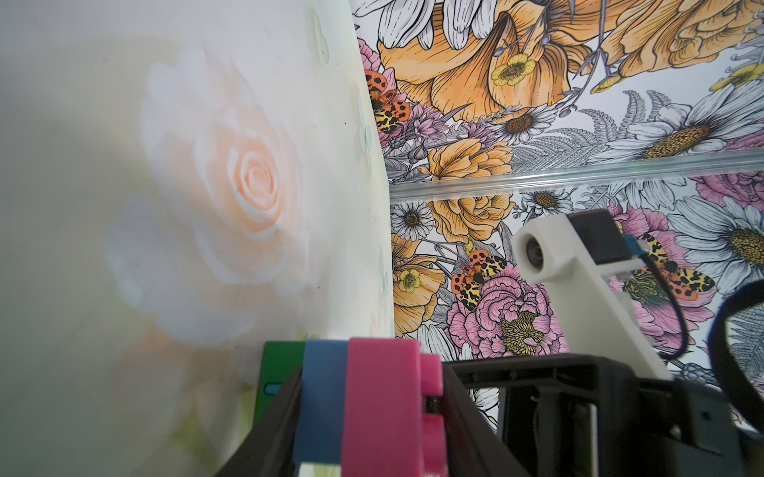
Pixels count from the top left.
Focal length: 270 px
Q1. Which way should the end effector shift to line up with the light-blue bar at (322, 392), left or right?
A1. left

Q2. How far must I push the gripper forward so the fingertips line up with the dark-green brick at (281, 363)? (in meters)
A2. Roughly 0.006 meters.

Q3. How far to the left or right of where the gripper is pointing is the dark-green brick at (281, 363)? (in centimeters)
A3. 3.5 centimeters to the left, roughly.

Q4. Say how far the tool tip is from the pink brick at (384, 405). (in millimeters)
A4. Looks like 34 millimeters.

